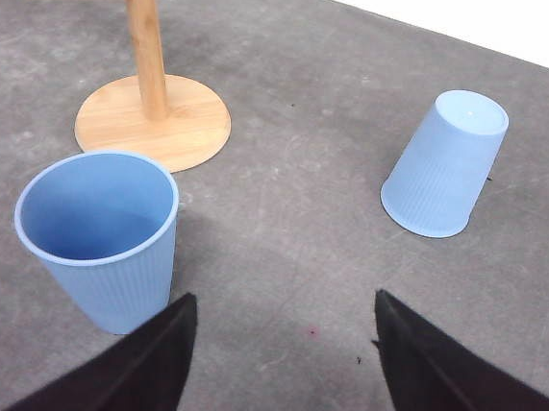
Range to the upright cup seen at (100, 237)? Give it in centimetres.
Looking through the camera, the upright cup seen at (100, 237) is about 30.6 centimetres away.

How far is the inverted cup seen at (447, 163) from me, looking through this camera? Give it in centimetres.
The range from the camera to the inverted cup seen at (447, 163) is 33.3 centimetres.

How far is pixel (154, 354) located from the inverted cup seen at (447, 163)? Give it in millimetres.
A string stretched from pixel (154, 354) to the inverted cup seen at (447, 163) would measure 296 millimetres.

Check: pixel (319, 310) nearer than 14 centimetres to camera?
no

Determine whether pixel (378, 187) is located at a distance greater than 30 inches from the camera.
no

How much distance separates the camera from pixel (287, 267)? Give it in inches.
From the lens, pixel (287, 267) is about 13.8 inches away.

